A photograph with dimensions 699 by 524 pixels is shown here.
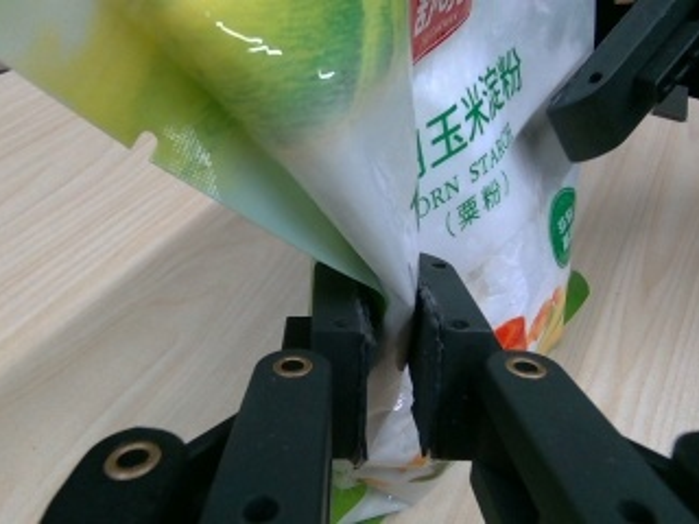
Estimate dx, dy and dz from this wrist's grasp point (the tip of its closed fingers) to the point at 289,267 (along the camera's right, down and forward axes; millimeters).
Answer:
(-36, -5, 111)

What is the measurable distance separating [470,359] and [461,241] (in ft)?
0.11

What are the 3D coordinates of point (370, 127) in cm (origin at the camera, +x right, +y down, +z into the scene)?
(0.3, -2.0, 7.1)

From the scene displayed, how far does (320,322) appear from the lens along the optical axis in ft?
0.26

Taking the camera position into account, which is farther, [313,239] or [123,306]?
[123,306]

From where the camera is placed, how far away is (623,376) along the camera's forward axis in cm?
19.4

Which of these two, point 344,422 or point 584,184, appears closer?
point 344,422

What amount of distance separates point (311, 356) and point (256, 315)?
0.454 ft

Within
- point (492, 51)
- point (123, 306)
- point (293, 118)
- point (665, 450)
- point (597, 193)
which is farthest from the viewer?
point (597, 193)

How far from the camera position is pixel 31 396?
0.18 m

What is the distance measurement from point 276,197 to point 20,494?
159 mm

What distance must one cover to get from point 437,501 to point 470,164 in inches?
4.77

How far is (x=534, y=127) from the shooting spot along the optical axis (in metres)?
0.11

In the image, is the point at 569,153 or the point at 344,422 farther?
the point at 569,153

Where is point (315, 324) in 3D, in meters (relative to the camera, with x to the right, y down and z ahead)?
(-0.006, 0.010, 0.078)

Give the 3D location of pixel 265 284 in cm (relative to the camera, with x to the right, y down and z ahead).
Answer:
(-3.9, 1.1, 21.8)

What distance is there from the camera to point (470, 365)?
75 mm

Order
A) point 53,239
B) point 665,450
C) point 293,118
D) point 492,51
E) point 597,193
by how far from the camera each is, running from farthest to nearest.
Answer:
1. point 597,193
2. point 53,239
3. point 665,450
4. point 492,51
5. point 293,118

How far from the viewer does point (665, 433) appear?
0.590 ft

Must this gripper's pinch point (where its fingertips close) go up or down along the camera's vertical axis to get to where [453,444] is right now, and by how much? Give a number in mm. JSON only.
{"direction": "down", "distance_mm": 23}

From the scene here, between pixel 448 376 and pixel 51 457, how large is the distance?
0.529ft

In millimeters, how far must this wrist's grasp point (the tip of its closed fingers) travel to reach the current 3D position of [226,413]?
98

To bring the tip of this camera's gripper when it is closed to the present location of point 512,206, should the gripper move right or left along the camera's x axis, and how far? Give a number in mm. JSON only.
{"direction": "right", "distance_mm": 31}

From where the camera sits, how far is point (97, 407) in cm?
17.9

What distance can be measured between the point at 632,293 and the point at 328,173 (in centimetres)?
20.5

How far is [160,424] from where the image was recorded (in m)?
0.17

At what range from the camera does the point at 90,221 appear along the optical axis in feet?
0.79
